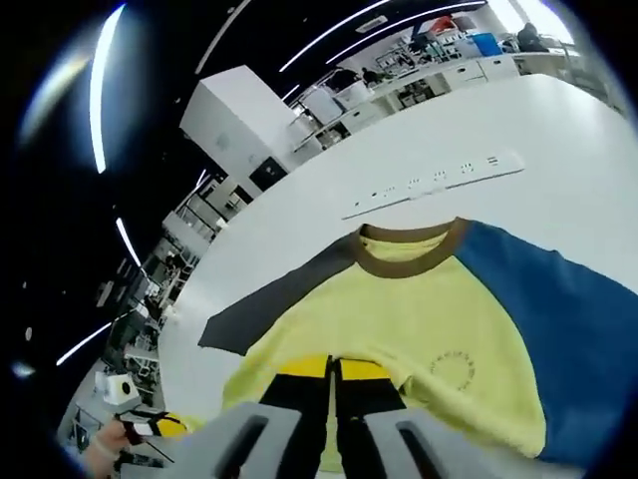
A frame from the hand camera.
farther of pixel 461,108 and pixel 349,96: pixel 349,96
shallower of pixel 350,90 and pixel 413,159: pixel 413,159
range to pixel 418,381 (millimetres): 115
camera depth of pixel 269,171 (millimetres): 2277
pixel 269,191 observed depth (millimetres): 1110
